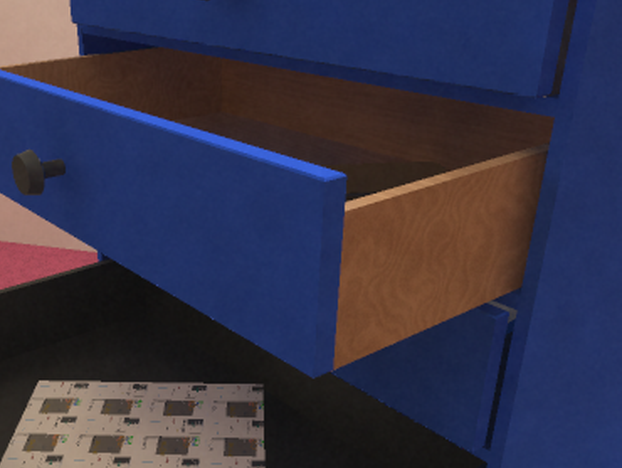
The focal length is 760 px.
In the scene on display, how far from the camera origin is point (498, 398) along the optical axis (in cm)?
45.9

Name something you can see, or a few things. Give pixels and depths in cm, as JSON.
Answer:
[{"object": "book", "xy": [140, 443], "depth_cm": 57.2}]

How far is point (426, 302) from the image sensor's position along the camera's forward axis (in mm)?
377

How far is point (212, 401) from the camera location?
634 mm

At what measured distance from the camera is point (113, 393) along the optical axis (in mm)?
637

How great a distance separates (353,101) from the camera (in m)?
0.685

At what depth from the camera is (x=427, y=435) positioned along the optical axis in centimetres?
55.2

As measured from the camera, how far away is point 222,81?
80.9cm
